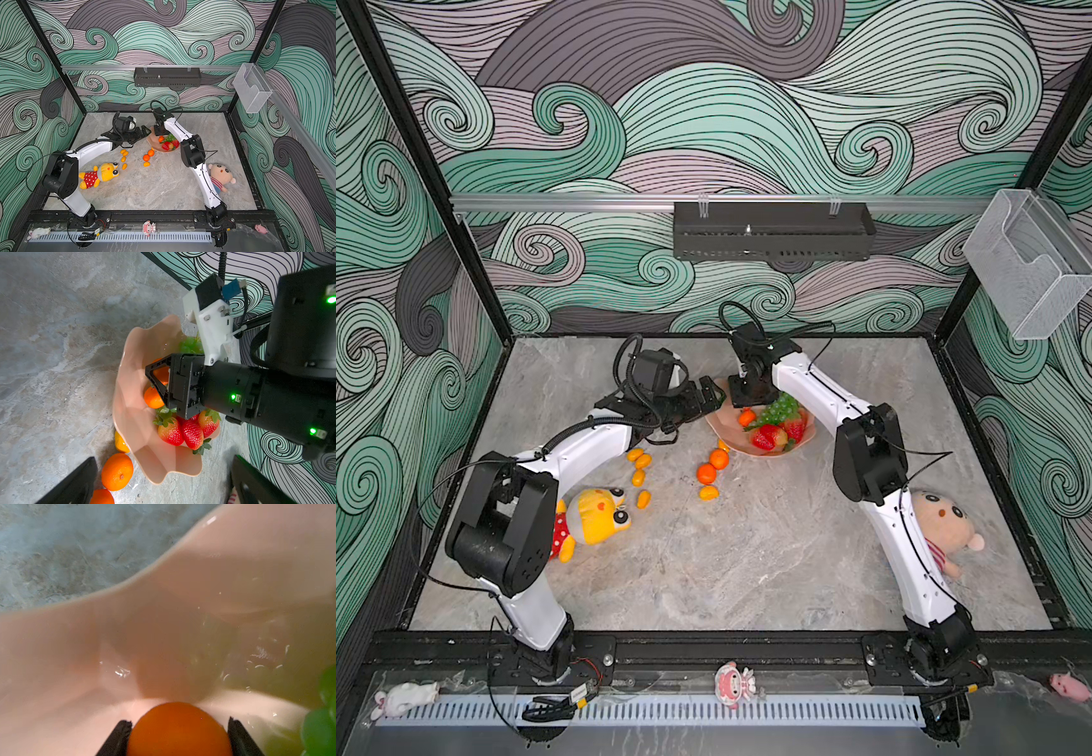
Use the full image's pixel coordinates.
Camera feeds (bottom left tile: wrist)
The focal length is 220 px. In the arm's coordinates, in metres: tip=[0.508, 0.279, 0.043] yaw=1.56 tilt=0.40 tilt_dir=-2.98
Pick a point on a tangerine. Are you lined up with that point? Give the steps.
Tangerine: at (179, 755)
Spot straight below the gripper: (174, 732)
Error right in the image ≈ 0.002 m
Error up in the image ≈ 0.002 m
Image right, in the arm's axes = (cos(yaw), sin(yaw)) = (cos(1.56), sin(1.56)) = (0.011, 1.000)
Image up, in the arm's axes = (-sin(yaw), cos(yaw)) = (-1.000, 0.011)
Move = error right × image right + error up × image up = 0.002 × (0.011, 1.000) + 0.002 × (-1.000, 0.011) = (-0.002, 0.002) m
Goal = tip + move = (0.508, 0.279) + (-0.002, 0.002) = (0.506, 0.281) m
Length of the move = √((-0.002)² + 0.002²) = 0.003 m
Lined up (within 0.02 m)? 0.003 < 0.02, so yes
